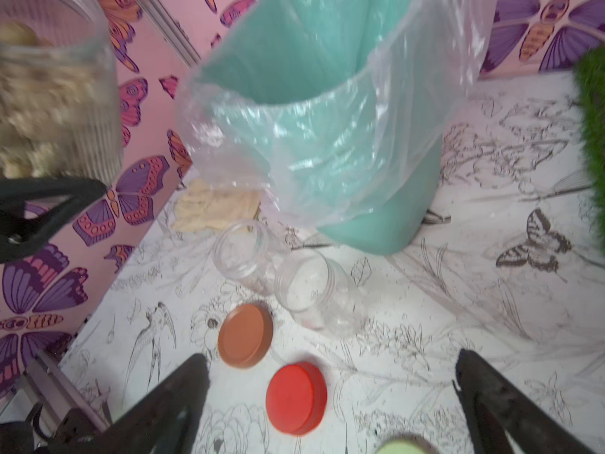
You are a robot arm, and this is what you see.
Q1. Tell me the horizontal and vertical moves to align the end effector with the red lid at (295,397). No need to be exact.
A1. Just 43 millimetres left and 212 millimetres down.

Q2. How far in the gripper's pointing direction does the brown lid at (246,333) lie beyond the fingertips? No need to be exact.
A2. The brown lid at (246,333): 200 millimetres.

Q3. The brown lid at (246,333), relative to the gripper: left side or right side?
A3. Left for the brown lid at (246,333).

